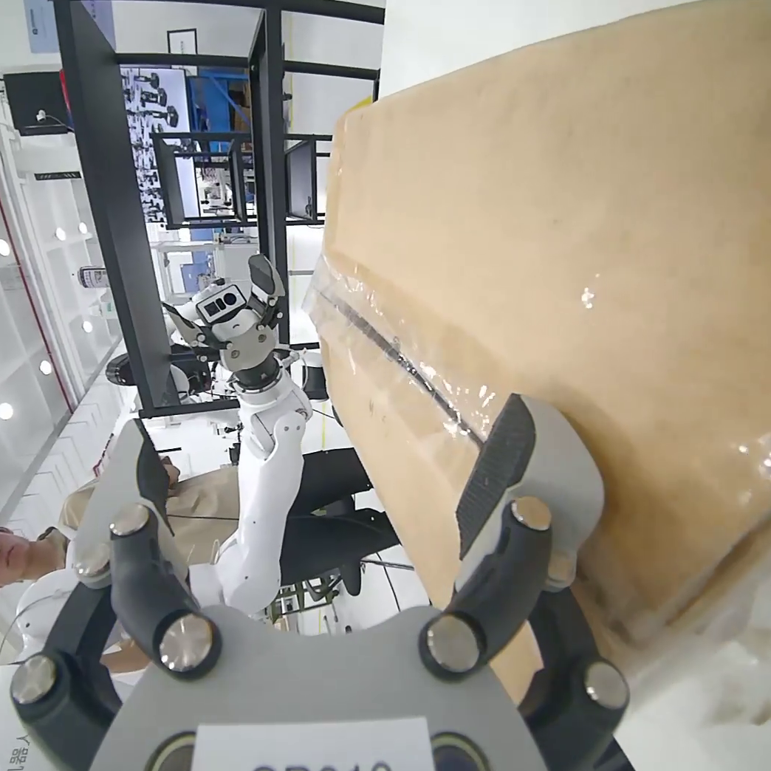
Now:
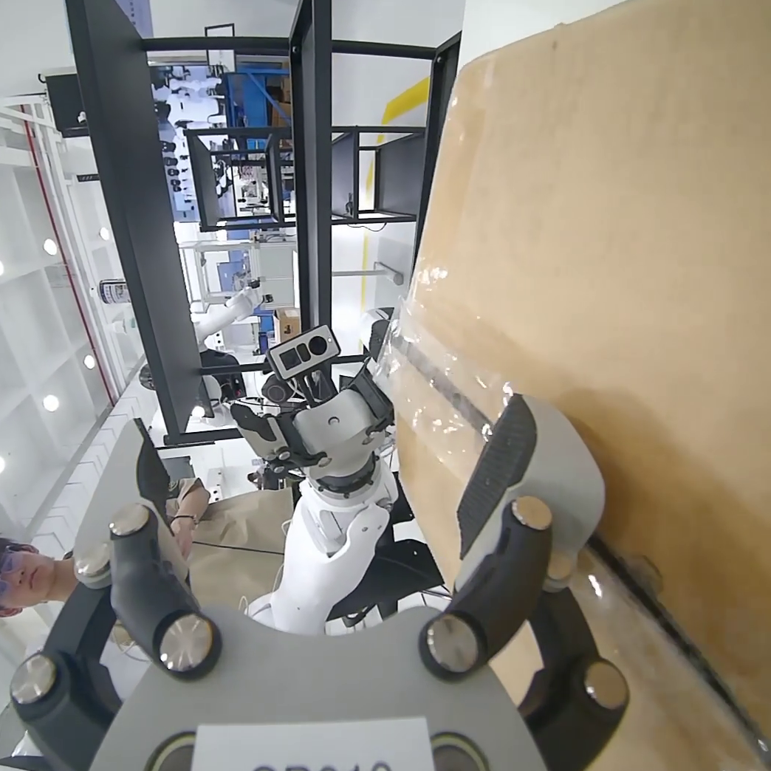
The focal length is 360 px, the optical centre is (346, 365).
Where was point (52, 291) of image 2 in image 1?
[5, 294]
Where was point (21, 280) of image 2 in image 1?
out of view
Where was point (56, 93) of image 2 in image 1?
[14, 91]
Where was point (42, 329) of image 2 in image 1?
out of view
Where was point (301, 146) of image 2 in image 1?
[260, 152]
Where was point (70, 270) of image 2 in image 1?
[24, 272]
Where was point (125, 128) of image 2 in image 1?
[103, 133]
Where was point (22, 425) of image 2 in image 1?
out of view
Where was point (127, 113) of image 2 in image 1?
[105, 120]
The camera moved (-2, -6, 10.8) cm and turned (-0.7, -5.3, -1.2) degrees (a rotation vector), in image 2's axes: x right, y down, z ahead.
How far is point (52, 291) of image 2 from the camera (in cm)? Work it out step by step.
In image 1: (5, 294)
Lens distortion: too large to triangulate
Estimated depth ≈ 438.1 cm
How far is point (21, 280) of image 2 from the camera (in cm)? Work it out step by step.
In image 1: out of view, so can't triangulate
Estimated depth ≈ 392.4 cm
